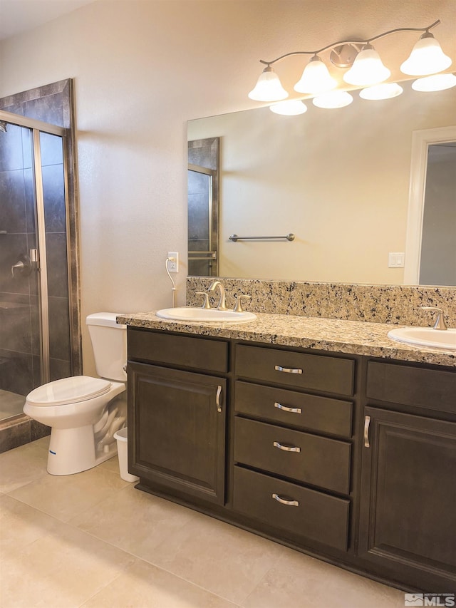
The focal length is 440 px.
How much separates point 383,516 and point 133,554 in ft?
3.11

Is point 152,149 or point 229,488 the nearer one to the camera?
point 229,488

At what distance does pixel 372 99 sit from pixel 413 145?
0.27 metres

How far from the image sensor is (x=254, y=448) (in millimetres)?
1716

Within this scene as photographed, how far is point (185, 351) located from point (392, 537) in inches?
39.5

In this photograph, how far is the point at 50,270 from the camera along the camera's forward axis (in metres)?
2.89

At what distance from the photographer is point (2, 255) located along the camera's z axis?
282 cm

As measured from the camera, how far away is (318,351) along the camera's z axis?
1.55 metres

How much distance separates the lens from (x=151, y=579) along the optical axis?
1575mm

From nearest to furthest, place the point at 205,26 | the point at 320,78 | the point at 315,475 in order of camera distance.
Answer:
1. the point at 315,475
2. the point at 320,78
3. the point at 205,26

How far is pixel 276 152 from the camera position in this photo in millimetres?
2117

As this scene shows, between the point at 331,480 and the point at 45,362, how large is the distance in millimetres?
2102

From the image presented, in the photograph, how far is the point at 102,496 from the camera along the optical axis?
2100 mm

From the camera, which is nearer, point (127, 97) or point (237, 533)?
point (237, 533)

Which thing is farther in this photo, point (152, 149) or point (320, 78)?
point (152, 149)

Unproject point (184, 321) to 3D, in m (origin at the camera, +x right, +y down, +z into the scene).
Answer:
(-0.19, 0.08, 1.87)

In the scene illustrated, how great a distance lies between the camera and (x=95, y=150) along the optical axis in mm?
2762

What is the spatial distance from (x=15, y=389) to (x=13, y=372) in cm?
12

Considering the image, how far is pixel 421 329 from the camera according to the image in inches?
66.8

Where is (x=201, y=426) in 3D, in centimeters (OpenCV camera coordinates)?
(-11, 51, 183)

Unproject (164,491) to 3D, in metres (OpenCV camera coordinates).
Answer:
(-0.30, 0.89, 2.09)

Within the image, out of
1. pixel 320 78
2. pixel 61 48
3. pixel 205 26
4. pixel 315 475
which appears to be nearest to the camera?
pixel 315 475

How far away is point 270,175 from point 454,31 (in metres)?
0.91
